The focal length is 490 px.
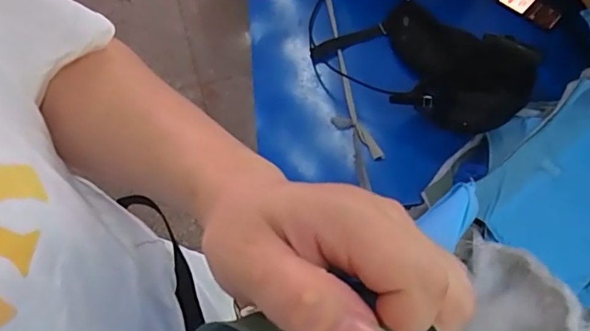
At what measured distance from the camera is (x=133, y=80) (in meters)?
0.327

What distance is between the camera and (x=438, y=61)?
3.339 ft

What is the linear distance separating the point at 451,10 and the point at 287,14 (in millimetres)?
382

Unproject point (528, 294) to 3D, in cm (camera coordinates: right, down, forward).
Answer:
(10.8, 5.9, 21.9)

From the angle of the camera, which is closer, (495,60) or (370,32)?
(495,60)

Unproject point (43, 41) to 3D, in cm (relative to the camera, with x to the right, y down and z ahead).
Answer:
(-14.3, -7.2, 29.2)

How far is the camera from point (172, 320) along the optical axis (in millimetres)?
343

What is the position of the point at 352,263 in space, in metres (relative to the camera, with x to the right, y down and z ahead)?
(0.021, 0.035, 0.177)

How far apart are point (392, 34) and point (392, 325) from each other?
0.969 m

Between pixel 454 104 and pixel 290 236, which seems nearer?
pixel 290 236

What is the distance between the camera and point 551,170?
850 mm

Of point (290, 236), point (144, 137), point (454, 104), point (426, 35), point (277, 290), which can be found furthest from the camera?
point (426, 35)

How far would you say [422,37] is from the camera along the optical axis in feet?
3.381

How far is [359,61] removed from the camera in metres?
1.026

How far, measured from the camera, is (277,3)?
1.168 m

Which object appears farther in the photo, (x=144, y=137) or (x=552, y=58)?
(x=552, y=58)

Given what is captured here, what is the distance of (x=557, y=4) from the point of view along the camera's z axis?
106.7 centimetres

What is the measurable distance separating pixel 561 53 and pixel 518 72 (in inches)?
3.59

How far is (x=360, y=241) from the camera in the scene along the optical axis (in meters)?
0.176

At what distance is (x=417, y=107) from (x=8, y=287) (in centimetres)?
83.3

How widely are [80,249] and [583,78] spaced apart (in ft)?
3.031

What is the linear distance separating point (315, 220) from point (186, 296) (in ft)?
0.762

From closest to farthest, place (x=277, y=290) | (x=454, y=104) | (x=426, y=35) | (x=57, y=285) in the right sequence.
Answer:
(x=277, y=290) → (x=57, y=285) → (x=454, y=104) → (x=426, y=35)
